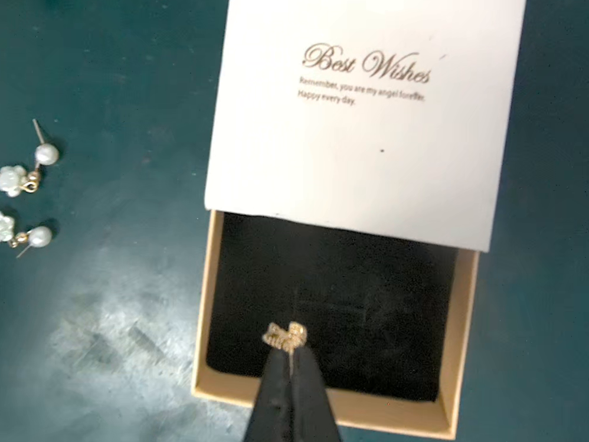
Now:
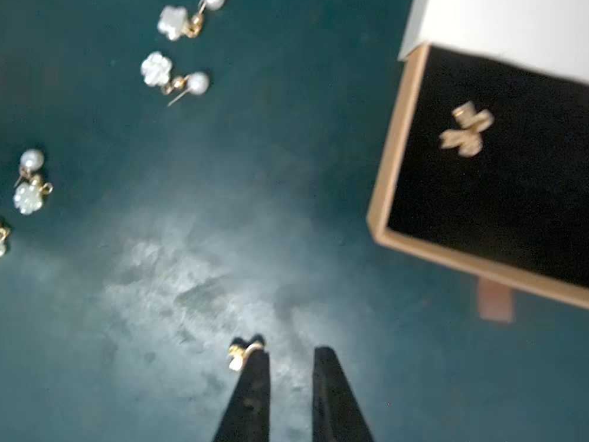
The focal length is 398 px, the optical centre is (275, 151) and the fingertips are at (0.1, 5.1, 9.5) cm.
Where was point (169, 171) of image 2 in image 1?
[25, 320]
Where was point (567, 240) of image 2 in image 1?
[377, 357]
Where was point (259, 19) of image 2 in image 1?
[94, 168]
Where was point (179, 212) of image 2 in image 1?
[38, 362]
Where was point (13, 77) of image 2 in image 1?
out of view
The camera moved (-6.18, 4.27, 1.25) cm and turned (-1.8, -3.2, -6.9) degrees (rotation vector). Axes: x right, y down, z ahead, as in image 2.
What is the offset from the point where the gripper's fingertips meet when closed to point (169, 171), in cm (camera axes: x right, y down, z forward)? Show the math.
Same point in image 1: (25, 320)
Lens distortion: small
With the camera's turn undone = (25, 320) rotated by (1.8, 3.2, 6.9) degrees = (41, 272)
Disparity in x = 41 - 169 = -128 px
Pixels from centre = 41 - 275 = -234 px
Depth = (focal length × move right - pixels from centre × move ahead) / disparity = (398 × (-6.18) - (-234) × 1.25) / (-128) = (-2459.64 - (-292.5)) / (-128) = -2167.14 / (-128) = 16.9 cm
Right of the camera = (x - centre x) × depth / focal length = (169 - 275) × 16.9 / 398 = -4.5 cm
Down from the camera = (y - centre y) × depth / focal length = (171 - 151) × 16.9 / 398 = 0.8 cm
From the fingertips = (right, down, depth) - fingertips = (-4.5, 0.8, 16.9) - (0.1, 5.1, 9.5) = (-4.6, -4.3, 7.4) cm
Between the fingers? no
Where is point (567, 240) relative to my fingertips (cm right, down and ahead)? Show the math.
Same point in image 1: (377, 357)
Lens distortion: small
With the camera's turn undone = (377, 357) rotated by (1.8, 3.2, 6.9) degrees = (374, 356)
Disparity in x = 374 - 567 = -193 px
Pixels from centre = 374 - 275 = 99 px
Depth = (focal length × move right - pixels from centre × move ahead) / disparity = (398 × (-6.18) - 99 × 1.25) / (-193) = (-2459.64 - 123.75) / (-193) = -2583.39 / (-193) = 13.4 cm
Right of the camera ≈ 9.9 cm
Down from the camera ≈ 2.8 cm
From the fingertips = (right, down, depth) - fingertips = (9.9, 2.8, 13.4) - (0.1, 5.1, 9.5) = (9.8, -2.3, 3.9) cm
Between the fingers? no
